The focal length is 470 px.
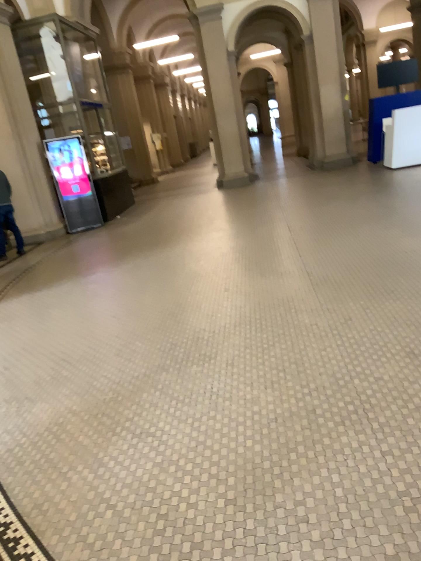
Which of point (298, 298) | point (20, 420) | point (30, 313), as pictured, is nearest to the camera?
point (20, 420)

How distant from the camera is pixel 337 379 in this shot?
2.60 metres

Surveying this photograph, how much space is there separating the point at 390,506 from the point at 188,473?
33.3 inches

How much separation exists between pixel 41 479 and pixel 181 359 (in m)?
1.20

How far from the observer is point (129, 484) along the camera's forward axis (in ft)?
6.89

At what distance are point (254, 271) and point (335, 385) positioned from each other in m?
2.26

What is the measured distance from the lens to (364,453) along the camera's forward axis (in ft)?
6.61

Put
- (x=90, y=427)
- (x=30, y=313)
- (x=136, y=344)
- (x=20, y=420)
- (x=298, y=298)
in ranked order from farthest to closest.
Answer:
(x=30, y=313), (x=298, y=298), (x=136, y=344), (x=20, y=420), (x=90, y=427)

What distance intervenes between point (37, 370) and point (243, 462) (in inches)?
77.6

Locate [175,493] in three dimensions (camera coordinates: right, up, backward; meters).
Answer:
(-0.15, -0.91, -2.00)

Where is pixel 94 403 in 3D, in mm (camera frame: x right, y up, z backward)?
(-707, -752, -2832)

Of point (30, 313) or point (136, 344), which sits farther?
point (30, 313)

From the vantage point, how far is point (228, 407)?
2.53m

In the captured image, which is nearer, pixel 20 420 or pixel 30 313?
pixel 20 420

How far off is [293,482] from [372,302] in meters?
1.92

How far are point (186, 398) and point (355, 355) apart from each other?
104cm

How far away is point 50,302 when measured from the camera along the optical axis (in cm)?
498

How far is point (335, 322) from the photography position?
330 cm

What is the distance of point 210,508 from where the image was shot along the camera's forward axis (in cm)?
188

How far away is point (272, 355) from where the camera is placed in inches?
118

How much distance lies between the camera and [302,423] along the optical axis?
7.50 ft

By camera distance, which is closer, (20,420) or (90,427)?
(90,427)

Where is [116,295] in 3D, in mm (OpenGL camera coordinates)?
(-973, -174, -4793)
